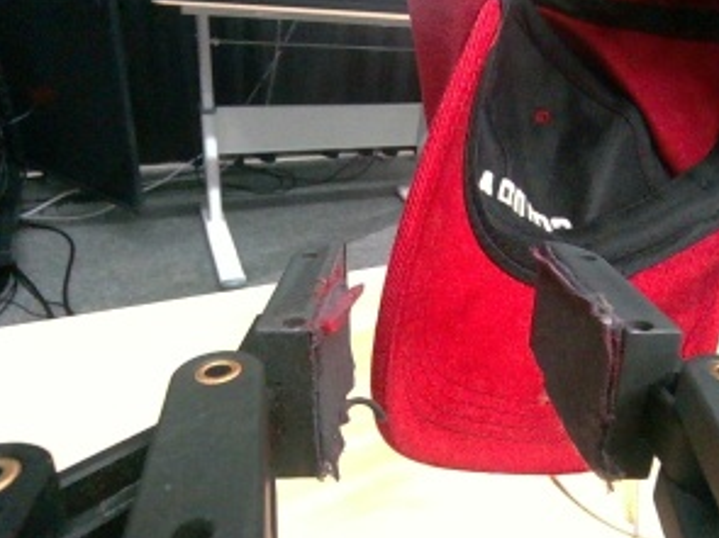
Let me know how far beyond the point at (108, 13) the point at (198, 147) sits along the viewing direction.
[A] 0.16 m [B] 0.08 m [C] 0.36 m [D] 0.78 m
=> [D] 0.78 m
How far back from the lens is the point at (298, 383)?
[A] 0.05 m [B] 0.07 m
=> [B] 0.07 m
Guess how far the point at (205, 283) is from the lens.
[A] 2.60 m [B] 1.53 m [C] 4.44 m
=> [B] 1.53 m
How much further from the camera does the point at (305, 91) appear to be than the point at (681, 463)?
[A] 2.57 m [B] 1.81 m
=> [B] 1.81 m
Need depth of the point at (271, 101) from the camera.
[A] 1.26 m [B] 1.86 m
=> [B] 1.86 m
